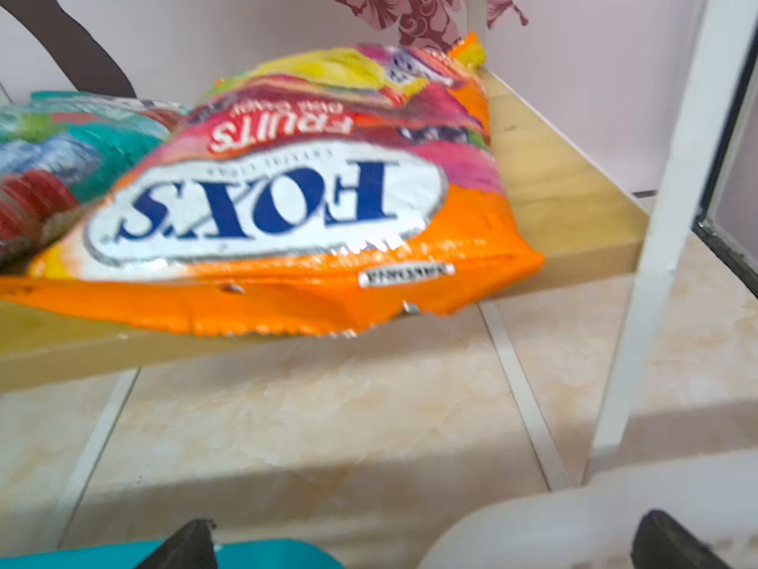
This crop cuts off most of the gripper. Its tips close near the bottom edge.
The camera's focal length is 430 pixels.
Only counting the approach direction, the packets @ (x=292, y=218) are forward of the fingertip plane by 1.7 in.
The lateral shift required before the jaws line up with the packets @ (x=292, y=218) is 1.2 in to the left.
